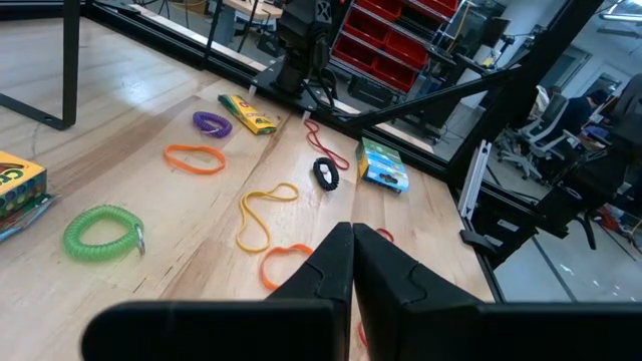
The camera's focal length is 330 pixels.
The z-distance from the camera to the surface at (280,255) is 305 millimeters.
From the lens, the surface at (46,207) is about 240 millimeters away.
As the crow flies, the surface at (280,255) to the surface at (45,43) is 438 millimeters.
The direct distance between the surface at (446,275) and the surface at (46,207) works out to 399 millimeters.
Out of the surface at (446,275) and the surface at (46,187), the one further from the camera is the surface at (446,275).
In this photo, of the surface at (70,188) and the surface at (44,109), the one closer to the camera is the surface at (70,188).
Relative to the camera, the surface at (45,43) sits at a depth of 432 millimeters.
